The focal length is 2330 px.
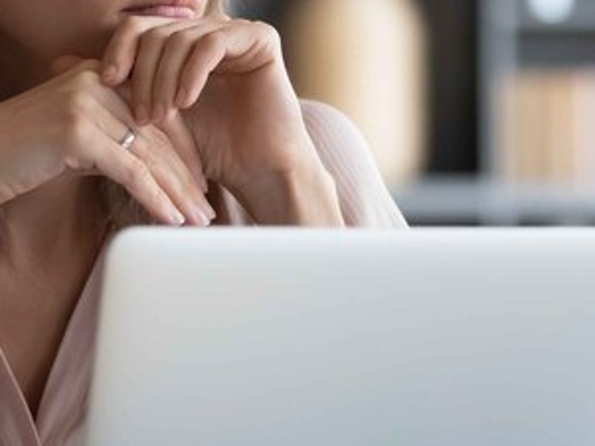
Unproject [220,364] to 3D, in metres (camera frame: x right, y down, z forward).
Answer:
(-0.03, 0.06, 0.96)

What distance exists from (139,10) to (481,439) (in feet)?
2.06

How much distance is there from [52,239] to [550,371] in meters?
0.72

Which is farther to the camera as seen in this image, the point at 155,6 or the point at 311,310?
the point at 155,6

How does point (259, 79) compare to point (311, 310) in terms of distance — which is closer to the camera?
point (311, 310)

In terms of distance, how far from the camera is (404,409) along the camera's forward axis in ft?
3.24

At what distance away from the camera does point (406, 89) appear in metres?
4.82

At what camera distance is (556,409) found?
1.01 m

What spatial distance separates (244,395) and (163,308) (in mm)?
51

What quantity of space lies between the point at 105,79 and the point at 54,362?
0.26 metres

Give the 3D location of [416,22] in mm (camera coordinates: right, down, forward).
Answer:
(252, -427, 4974)

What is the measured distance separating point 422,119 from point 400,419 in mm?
4071

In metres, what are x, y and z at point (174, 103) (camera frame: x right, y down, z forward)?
(-0.07, -0.07, 1.39)

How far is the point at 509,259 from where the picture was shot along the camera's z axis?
3.25 feet

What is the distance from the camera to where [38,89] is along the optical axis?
1.39 m

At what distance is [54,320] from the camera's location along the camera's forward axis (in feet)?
5.34

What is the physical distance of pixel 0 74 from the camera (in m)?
1.73

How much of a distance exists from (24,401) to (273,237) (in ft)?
1.98

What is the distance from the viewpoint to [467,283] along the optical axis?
0.99 m

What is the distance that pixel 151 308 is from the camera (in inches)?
37.4
